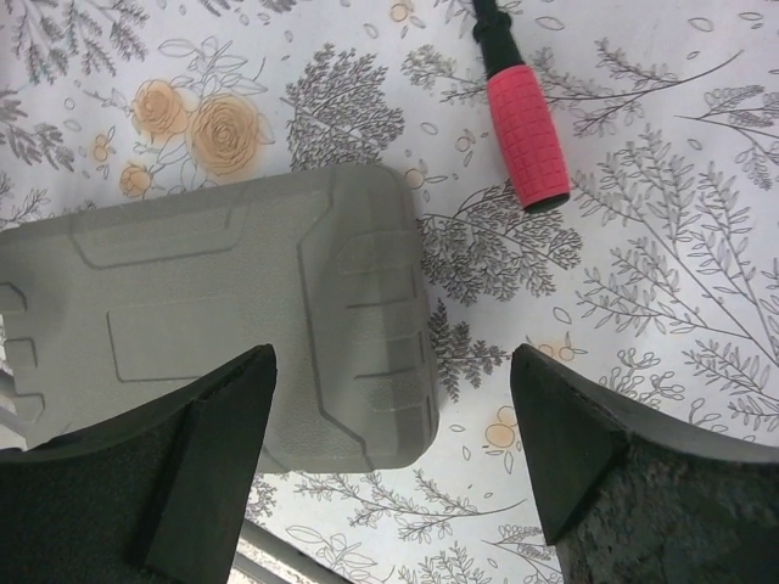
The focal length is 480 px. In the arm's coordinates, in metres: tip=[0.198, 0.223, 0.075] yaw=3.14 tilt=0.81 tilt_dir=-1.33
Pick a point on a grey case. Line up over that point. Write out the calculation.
Grey case: pixel (128, 301)
Spot straight below the gripper: (411, 341)
Error right in the image ≈ -0.120 m
Error up in the image ≈ 0.013 m
Image right, in the arm's axes = (cos(yaw), sin(yaw)) = (cos(3.14), sin(3.14)) = (-1.000, 0.002)
Image up, in the arm's axes = (-sin(yaw), cos(yaw)) = (-0.002, -1.000)
Move = error right × image right + error up × image up = -0.120 × (-1.000, 0.002) + 0.013 × (-0.002, -1.000) = (0.120, -0.013) m
Goal = tip + move = (0.198, 0.223) + (0.120, -0.013) = (0.318, 0.210) m
Distance to move = √(0.120² + (-0.013)²) = 0.121 m
Lined up before the move (within 0.02 m)? 0.121 ≥ 0.02, so no
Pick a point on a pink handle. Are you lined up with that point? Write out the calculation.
Pink handle: pixel (526, 133)
Spot straight below the gripper: (411, 341)
Error right in the image ≈ 0.040 m
Error up in the image ≈ 0.077 m
Image right, in the arm's axes = (cos(yaw), sin(yaw)) = (cos(3.14), sin(3.14)) = (-1.000, 0.002)
Image up, in the arm's axes = (-sin(yaw), cos(yaw)) = (-0.002, -1.000)
Move = error right × image right + error up × image up = 0.040 × (-1.000, 0.002) + 0.077 × (-0.002, -1.000) = (-0.040, -0.077) m
Goal = tip + move = (0.198, 0.223) + (-0.040, -0.077) = (0.158, 0.146) m
Distance to move = √((-0.040)² + (-0.077)²) = 0.087 m
Lined up (within 0.02 m)? 0.087 ≥ 0.02, so no
